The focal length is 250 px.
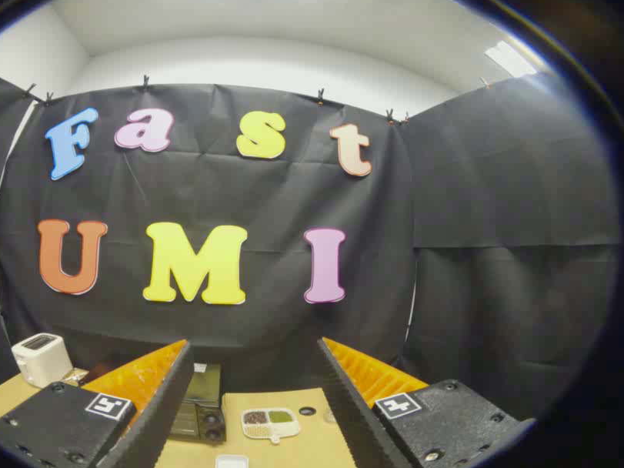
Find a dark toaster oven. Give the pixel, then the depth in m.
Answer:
(202, 410), 0.352 m

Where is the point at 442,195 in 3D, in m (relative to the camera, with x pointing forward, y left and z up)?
(0.936, -0.568, 0.191)

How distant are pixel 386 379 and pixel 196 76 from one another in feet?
4.173

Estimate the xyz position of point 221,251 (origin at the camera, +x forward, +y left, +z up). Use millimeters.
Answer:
(799, 305, -67)

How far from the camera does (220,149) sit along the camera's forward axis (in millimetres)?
833

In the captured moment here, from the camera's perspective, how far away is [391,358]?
940mm

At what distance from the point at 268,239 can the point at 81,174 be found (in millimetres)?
805

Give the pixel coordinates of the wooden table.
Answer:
(311,459)

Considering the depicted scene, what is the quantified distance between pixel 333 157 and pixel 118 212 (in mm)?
874

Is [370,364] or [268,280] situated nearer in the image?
[370,364]

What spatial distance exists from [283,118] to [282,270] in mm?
720

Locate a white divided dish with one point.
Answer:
(270, 424)

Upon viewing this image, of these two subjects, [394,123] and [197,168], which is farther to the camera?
[394,123]

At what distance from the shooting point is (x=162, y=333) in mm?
657

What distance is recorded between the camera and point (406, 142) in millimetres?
1137

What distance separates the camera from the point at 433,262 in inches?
37.44

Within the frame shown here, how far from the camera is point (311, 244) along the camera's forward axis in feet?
2.943

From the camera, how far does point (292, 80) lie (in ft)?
3.252

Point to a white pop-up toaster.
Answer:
(41, 358)

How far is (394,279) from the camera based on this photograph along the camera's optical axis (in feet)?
3.247

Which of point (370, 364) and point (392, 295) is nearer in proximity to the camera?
point (370, 364)
